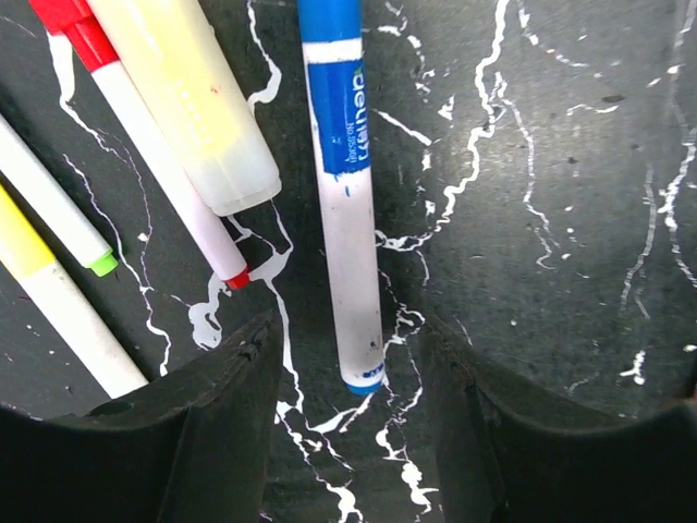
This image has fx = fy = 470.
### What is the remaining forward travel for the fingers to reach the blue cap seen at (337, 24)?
~2.9cm

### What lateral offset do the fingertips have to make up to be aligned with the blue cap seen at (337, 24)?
left 0.2cm

